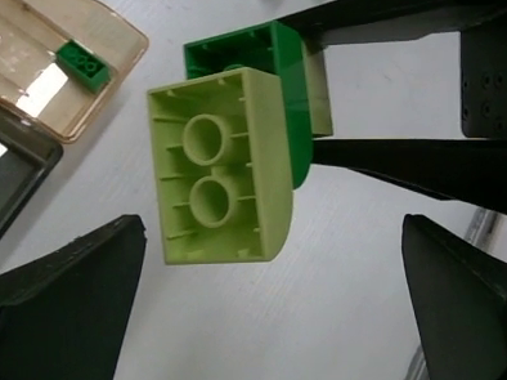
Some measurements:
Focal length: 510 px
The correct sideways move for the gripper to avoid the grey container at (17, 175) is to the right.
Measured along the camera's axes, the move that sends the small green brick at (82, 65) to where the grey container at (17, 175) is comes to 3.7 centimeters left, 7.2 centimeters down and 1.2 centimeters back.
